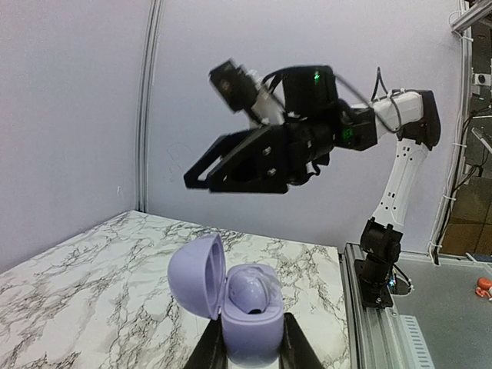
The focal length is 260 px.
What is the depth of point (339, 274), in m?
0.571
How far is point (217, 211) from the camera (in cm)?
84.8
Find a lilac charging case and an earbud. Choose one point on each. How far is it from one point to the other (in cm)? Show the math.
Lilac charging case: at (197, 278), depth ≈ 7.7 cm
Earbud: at (248, 291), depth ≈ 7.5 cm
Offset across the image ≈ 1.6 cm
Depth offset = 7.7 - 7.5 = 0.2 cm
Distance = √(offset across the image² + depth offset²) = √(1.6² + 0.2²) = 1.6 cm
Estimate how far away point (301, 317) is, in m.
0.420
